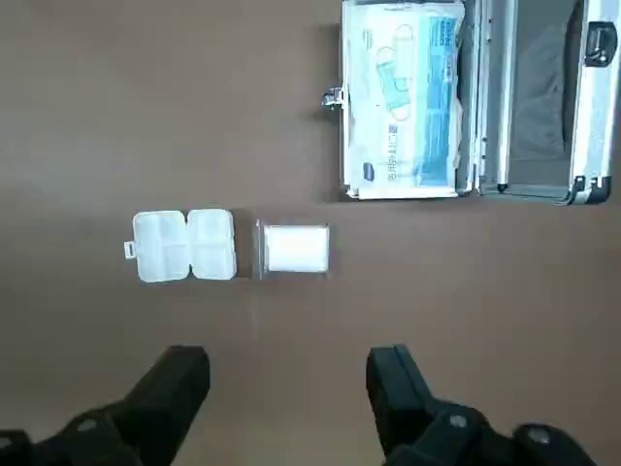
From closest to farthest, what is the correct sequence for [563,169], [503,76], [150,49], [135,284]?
1. [563,169]
2. [503,76]
3. [150,49]
4. [135,284]

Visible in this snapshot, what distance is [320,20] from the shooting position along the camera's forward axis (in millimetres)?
547

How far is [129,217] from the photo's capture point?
59.5 cm

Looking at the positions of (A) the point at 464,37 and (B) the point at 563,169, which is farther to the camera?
(A) the point at 464,37

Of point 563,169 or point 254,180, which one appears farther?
point 254,180

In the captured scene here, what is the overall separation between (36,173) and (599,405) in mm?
1002

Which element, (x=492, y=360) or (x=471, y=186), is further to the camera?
(x=492, y=360)

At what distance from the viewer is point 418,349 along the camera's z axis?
0.62 metres

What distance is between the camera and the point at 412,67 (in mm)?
464

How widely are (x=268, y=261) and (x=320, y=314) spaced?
0.13 meters

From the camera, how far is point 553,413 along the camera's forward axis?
63.8 cm

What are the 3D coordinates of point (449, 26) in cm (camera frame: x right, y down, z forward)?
(16.6, -25.7, 45.4)

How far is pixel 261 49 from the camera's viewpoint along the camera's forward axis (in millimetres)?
555

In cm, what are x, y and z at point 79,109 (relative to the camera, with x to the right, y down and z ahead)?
(-36.0, -19.6, 57.1)

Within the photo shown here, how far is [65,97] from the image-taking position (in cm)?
56.8

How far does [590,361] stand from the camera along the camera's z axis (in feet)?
2.04

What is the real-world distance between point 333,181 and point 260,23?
10.01 inches

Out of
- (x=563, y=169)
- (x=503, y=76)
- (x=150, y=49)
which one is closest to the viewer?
(x=563, y=169)

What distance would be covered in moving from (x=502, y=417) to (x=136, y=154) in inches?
29.36

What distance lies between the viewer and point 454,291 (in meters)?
0.61

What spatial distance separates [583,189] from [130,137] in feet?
1.92

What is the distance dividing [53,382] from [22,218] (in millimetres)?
283

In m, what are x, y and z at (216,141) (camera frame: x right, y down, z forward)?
(-0.148, -0.147, 0.575)
